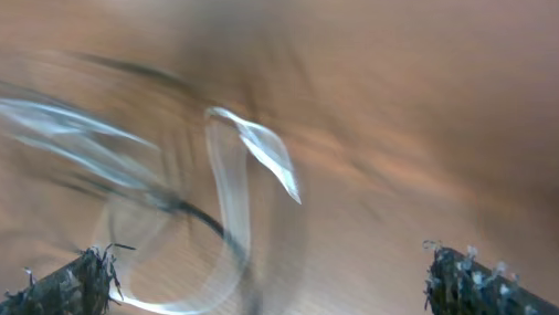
The photo places the point at (550, 90) at a depth of 9.8 inches.
Taking depth into account, the point at (360, 221) and the point at (521, 238) are 3.9 inches apart.
The actual distance between the point at (550, 90) and the point at (32, 132) is close to 24.9 inches.
Seen from the camera, the point at (360, 221) lies at a depth of 10.6 inches.
Taking depth into account, the point at (190, 34) and the point at (75, 207) are 10.0 inches apart.
The range from the camera to the point at (32, 132) is 20.9 inches.
